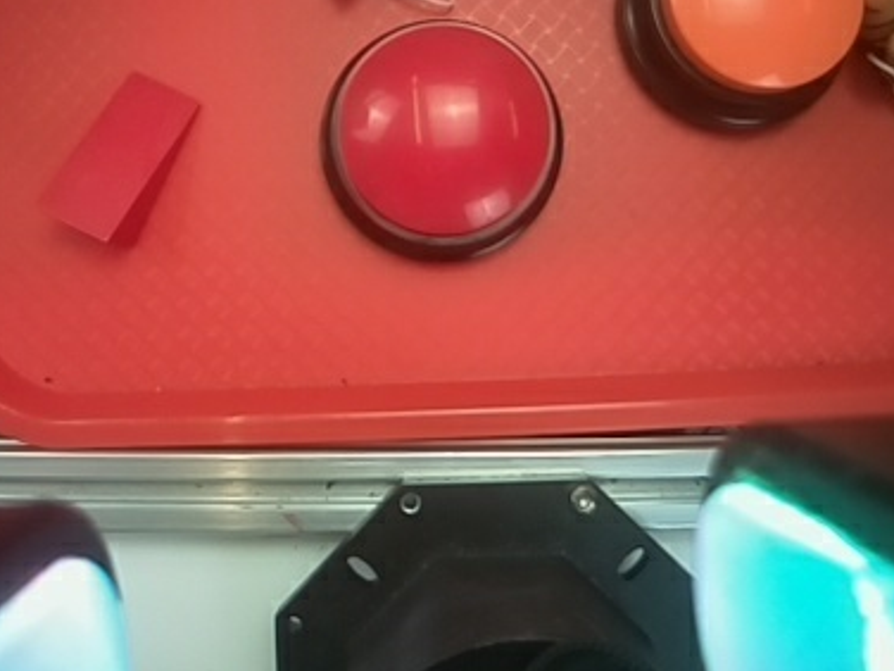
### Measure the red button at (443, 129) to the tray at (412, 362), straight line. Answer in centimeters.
about 8.7 cm

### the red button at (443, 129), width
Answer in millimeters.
about 84 mm

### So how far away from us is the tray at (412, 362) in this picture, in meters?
about 0.294 m

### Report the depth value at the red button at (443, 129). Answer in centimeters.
about 27.0 cm

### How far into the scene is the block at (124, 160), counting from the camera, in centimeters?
about 28.2 cm

